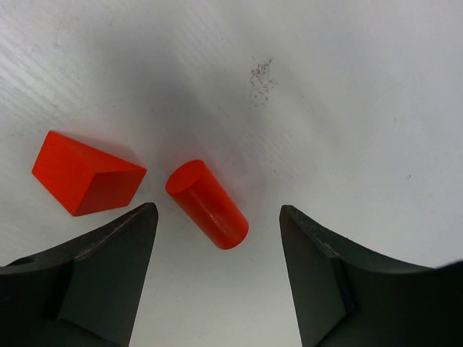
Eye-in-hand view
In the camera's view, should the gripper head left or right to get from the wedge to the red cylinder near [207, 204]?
right

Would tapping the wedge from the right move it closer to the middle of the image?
no

